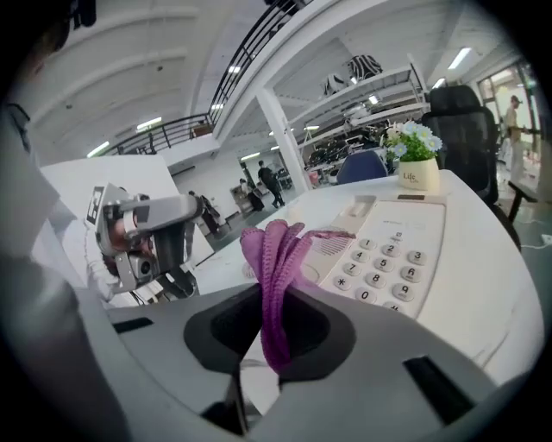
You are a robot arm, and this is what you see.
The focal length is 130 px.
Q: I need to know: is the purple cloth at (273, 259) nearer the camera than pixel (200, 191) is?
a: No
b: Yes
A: b
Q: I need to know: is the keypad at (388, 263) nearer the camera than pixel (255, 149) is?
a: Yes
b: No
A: a
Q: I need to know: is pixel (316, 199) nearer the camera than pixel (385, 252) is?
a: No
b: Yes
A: a
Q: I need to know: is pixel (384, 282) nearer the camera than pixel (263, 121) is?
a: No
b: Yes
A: b
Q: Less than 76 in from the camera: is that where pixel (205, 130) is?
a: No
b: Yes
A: a
